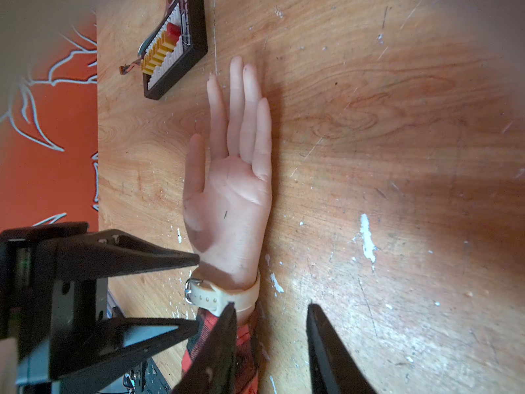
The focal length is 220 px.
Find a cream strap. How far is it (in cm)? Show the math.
Position in the image: (205, 294)
Endpoints: (184, 291), (258, 294)
Size in the image = √((258 − 184)² + (294 − 291)²) = 74 px
Actual size ≈ 6.3 cm
Depth = focal length × actual size / size in the image = 220 × 6.3 / 74 = 18.7 cm
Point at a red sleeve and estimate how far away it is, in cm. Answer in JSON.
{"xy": [246, 372], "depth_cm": 18.7}
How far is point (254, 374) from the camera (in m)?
0.194
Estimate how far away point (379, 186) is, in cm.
13.7
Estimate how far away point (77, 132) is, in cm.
60.9
